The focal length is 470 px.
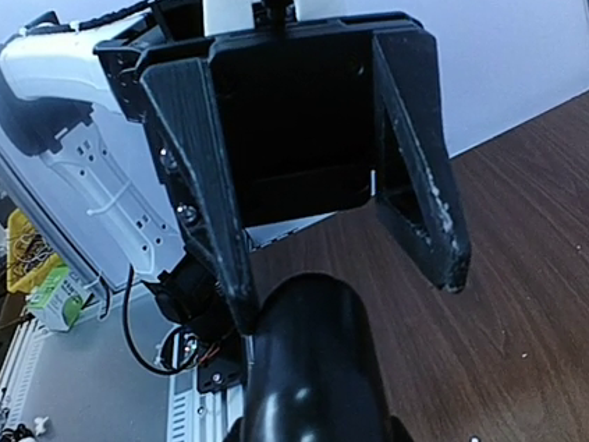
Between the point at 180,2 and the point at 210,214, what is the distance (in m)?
0.172

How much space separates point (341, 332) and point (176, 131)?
0.218 ft

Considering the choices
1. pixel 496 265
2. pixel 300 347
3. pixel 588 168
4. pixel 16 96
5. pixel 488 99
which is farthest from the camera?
pixel 488 99

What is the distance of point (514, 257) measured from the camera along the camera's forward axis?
514 millimetres

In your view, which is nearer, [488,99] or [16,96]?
[16,96]

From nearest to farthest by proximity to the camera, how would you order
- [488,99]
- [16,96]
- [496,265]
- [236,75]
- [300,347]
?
[300,347]
[236,75]
[16,96]
[496,265]
[488,99]

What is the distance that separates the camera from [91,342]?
758 millimetres

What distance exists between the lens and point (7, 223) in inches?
46.60

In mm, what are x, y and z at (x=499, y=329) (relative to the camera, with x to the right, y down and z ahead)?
(213, 116, 455)

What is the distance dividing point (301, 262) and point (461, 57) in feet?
1.309

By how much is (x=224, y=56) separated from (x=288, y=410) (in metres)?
0.107

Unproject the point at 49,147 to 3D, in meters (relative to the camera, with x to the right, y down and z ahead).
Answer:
(-0.249, -0.071, 0.431)

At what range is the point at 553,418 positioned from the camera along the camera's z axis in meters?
0.357

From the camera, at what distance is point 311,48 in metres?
0.139

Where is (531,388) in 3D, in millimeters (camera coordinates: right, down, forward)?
(221, 161, 389)

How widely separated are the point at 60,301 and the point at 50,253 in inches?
6.75

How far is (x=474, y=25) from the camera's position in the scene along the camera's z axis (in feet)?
2.119

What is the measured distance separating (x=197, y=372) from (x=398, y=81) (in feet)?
1.790

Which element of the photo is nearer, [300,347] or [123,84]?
[300,347]

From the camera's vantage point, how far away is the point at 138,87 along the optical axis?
262 mm

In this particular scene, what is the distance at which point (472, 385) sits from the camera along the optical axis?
0.424m

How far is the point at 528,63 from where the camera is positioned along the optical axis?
0.688 m

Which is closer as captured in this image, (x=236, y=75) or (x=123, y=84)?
(x=236, y=75)
